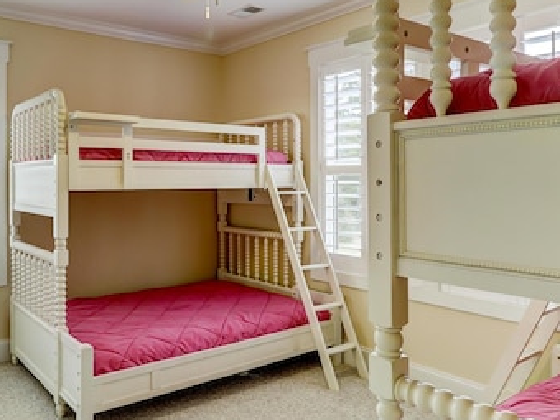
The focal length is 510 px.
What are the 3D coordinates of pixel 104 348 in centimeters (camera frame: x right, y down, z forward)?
(-98, 77, 272)

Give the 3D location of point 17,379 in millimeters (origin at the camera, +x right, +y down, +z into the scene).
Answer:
(-1817, 1178, 3286)

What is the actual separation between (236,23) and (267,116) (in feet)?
2.68

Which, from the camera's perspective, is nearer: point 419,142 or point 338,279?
point 419,142

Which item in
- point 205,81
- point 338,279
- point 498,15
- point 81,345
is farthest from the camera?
point 205,81

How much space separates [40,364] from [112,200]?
1509 millimetres

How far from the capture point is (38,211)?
2972mm

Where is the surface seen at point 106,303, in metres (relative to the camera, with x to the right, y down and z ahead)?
(-1.32, 0.71, 3.69)

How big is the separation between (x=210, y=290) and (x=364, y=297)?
1246 millimetres

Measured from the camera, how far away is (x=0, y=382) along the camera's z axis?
10.6 feet

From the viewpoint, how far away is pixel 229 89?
4848 mm

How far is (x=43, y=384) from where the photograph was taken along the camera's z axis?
9.79ft

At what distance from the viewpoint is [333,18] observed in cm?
391

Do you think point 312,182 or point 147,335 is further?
point 312,182

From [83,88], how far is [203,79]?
1.24m

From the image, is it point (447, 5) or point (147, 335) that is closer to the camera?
point (447, 5)

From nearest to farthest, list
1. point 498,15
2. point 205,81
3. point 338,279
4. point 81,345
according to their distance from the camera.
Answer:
1. point 498,15
2. point 81,345
3. point 338,279
4. point 205,81

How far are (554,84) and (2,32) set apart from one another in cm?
373

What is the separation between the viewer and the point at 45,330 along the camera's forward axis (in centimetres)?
294

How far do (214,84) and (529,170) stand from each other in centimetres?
418

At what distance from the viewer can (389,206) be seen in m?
1.20

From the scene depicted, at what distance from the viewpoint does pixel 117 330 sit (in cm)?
307

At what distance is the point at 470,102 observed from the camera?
3.81 feet
